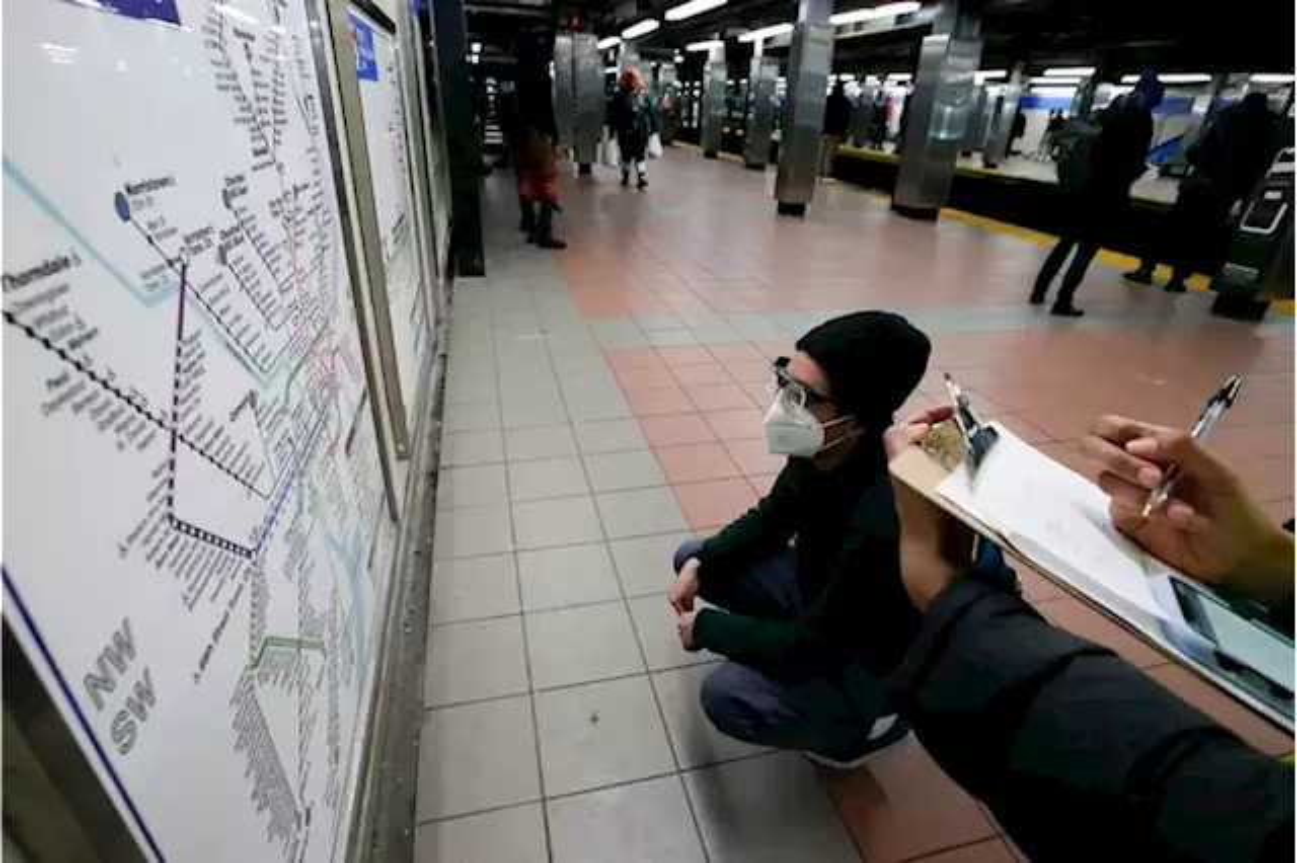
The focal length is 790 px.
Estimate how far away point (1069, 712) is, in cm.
37.5
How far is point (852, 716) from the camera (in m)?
0.690
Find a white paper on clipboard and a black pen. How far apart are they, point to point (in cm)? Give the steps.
White paper on clipboard: at (1054, 521), depth ≈ 45.7 cm
Black pen: at (1198, 436), depth ≈ 49.8 cm
Gap in the image plane ≈ 12.1 cm
Depth gap = 49.8 − 45.7 = 4.1 cm
Total distance = √(gap in the image plane² + depth gap²) = √(12.1² + 4.1²) = 12.8 cm
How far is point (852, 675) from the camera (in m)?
0.697
